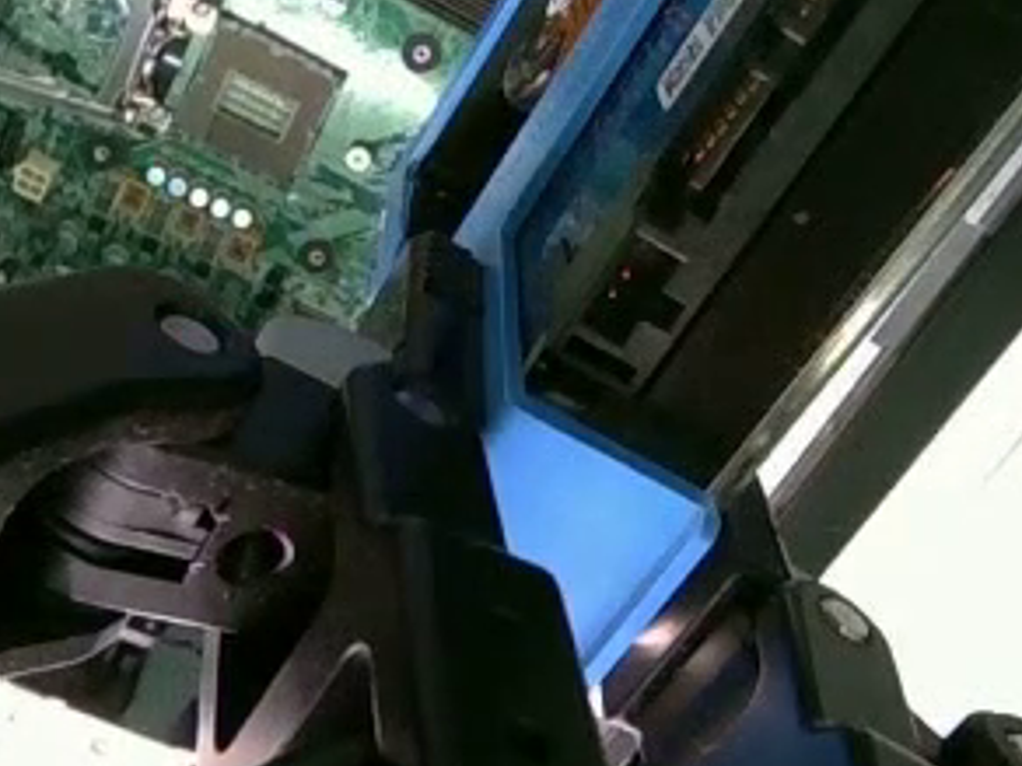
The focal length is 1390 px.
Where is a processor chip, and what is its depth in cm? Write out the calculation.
Position in the image: (257, 103)
Opposite edges: (198, 70), (315, 132)
Size in pixels = √((315 − 198)² + (132 − 70)²) = 132 px
True size ≈ 4.0 cm
Depth = focal length × true size ÷ size in pixels = 1390 × 4.0 ÷ 132 = 42.1 cm
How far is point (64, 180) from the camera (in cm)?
43.9
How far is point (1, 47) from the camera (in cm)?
41.5
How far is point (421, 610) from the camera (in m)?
0.09
